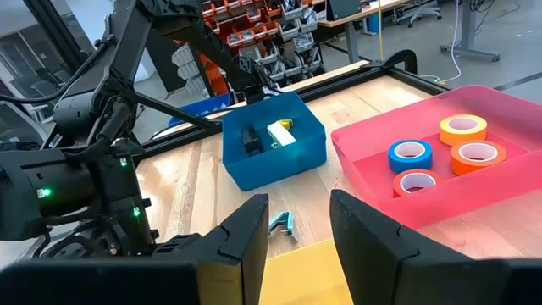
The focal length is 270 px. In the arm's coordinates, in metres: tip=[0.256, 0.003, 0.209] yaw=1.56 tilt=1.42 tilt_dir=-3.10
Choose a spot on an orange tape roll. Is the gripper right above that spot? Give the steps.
Orange tape roll: at (477, 155)
Spot straight below the gripper: below the picture
Error right in the picture ≈ 0.220 m
Error up in the picture ≈ 0.238 m
Picture right, in the arm's axes = (cos(yaw), sin(yaw)) = (cos(1.56), sin(1.56)) = (0.011, 1.000)
Picture up, in the arm's axes = (-sin(yaw), cos(yaw)) = (-1.000, 0.011)
Move = error right × picture right + error up × picture up = 0.220 × (0.011, 1.000) + 0.238 × (-1.000, 0.011) = (-0.236, 0.223) m
Goal = tip + move = (0.256, 0.003) + (-0.236, 0.223) = (0.020, 0.226) m
Length of the move = √((-0.236)² + 0.223²) = 0.325 m
Lined up (within 0.02 m)? 0.325 ≥ 0.02, so no
